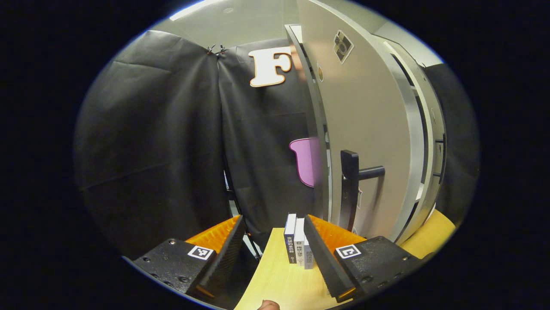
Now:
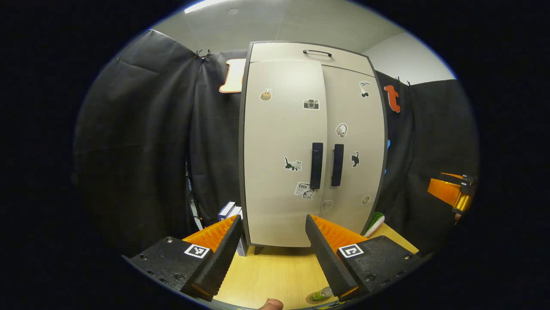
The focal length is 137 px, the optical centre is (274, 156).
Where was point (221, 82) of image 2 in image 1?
[250, 75]
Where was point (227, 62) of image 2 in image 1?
[250, 54]
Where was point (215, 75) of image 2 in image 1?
[239, 69]
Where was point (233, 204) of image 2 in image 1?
[294, 216]
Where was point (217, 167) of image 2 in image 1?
[264, 175]
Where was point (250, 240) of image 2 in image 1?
hidden
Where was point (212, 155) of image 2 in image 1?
[255, 162]
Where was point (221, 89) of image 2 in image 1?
[252, 83]
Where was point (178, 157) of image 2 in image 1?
[215, 170]
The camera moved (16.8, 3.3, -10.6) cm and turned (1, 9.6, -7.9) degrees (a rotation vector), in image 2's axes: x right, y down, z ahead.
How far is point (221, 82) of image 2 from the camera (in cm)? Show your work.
Same point in image 1: (250, 75)
Lens distortion: too large to triangulate
Estimated depth ≈ 70.7 cm
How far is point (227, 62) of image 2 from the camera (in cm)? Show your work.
Same point in image 1: (250, 54)
Lens distortion: too large to triangulate
Estimated depth ≈ 67.4 cm
